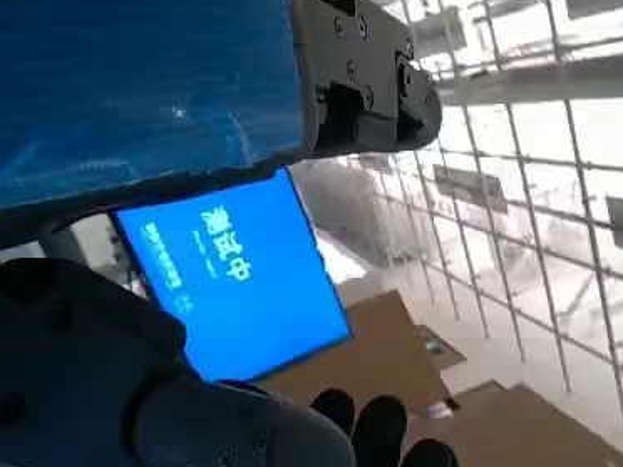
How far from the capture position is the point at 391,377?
369.6 centimetres

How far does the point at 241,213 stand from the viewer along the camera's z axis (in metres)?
1.282

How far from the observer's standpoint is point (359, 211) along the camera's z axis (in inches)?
225.06

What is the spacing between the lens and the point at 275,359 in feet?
4.365

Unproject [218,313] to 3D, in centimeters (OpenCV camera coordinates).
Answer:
(-18.4, 16.0, 129.7)

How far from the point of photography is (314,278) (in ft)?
4.355

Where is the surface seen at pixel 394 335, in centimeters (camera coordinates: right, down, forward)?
(48.9, 60.5, 383.8)

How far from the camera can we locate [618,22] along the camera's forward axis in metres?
2.937

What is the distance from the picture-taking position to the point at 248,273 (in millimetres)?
1299

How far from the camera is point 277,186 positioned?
1.290 meters

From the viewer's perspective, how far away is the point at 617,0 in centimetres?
291.3
